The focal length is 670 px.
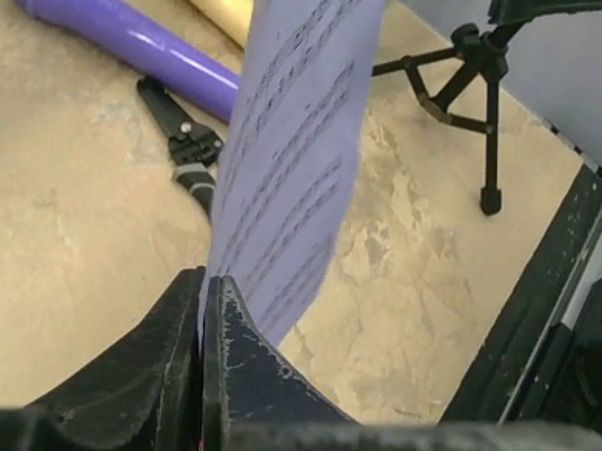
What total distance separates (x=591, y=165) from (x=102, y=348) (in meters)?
0.526

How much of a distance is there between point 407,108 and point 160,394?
20.37 inches

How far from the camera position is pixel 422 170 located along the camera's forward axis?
54.0cm

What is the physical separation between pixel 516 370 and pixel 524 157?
8.59 inches

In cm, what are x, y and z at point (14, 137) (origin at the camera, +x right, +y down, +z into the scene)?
(-17.5, -5.3, 38.8)

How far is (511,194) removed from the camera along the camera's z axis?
1.882 ft

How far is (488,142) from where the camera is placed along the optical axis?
52.9 centimetres

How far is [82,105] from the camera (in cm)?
42.4

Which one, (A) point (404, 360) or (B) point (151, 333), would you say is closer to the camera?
(B) point (151, 333)

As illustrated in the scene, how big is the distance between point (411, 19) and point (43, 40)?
0.372 metres

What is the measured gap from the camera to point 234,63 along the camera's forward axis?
50.7cm

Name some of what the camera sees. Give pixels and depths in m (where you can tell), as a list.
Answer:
- small black tripod (473,80)
- purple mic (119,34): 0.433 m

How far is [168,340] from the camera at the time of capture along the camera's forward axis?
0.100 metres

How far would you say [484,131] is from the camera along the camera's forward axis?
53.1 centimetres

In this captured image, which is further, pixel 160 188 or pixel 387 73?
pixel 387 73

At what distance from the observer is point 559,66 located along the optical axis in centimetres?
67.4

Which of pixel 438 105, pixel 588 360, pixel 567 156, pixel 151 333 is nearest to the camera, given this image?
pixel 151 333

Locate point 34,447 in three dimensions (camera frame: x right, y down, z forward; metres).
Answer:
(-0.014, 0.012, 0.036)
